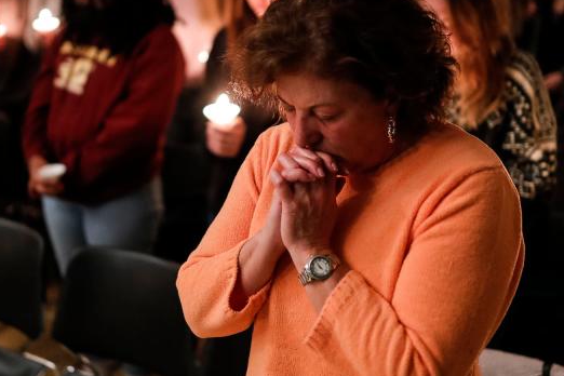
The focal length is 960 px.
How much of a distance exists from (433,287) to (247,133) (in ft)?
6.24

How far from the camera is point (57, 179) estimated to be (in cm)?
308

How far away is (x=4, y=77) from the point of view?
16.7 ft

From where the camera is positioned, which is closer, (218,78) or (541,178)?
(541,178)

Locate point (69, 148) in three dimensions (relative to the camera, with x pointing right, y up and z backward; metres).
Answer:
(-0.71, 0.13, -3.16)

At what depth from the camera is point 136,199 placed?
3.24 metres

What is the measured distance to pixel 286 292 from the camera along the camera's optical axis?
1423 millimetres

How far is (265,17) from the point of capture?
136cm

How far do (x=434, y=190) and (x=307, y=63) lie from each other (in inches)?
9.6

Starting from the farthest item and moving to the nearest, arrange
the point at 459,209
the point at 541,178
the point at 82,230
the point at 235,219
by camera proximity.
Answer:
1. the point at 82,230
2. the point at 541,178
3. the point at 235,219
4. the point at 459,209

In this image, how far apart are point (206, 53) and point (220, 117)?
1.73 meters

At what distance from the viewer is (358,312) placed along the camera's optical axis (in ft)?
4.26

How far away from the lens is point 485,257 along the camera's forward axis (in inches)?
51.2

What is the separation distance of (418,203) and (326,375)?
0.28 meters

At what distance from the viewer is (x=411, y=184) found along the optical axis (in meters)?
1.34

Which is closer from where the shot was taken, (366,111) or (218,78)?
(366,111)

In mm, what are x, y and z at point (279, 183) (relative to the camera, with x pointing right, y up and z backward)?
(-4, 7, -1320)

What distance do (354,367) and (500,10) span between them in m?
1.54

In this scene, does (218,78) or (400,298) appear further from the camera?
(218,78)

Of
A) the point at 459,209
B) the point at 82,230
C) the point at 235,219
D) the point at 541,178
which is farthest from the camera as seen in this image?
the point at 82,230

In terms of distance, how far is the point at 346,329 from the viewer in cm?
130

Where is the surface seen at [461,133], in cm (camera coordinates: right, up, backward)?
(25, 8, -138)

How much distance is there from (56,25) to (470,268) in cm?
311
